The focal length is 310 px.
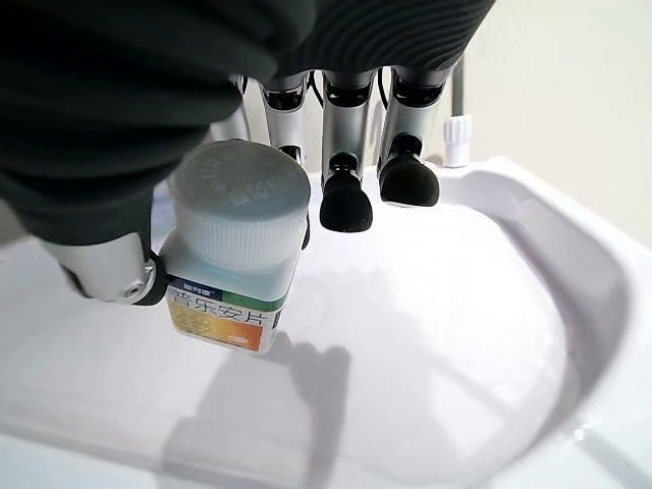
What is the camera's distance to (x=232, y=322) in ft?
0.363

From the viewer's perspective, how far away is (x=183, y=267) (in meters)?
0.097

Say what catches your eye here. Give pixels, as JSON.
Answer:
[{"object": "white medicine bottle", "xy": [237, 250]}]

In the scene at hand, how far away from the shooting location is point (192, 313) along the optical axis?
11.0cm
